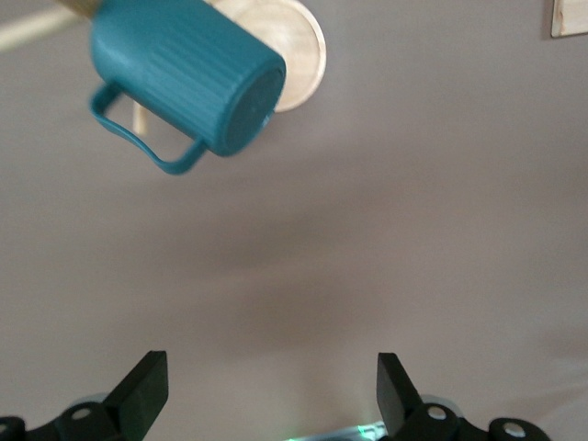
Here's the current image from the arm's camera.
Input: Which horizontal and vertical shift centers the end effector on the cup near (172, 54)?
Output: left by 6.0 centimeters; up by 15.5 centimeters
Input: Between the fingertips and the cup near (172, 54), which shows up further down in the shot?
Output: the fingertips
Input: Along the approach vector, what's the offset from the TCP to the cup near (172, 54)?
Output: roughly 5.0 centimeters
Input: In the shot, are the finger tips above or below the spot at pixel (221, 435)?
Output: above
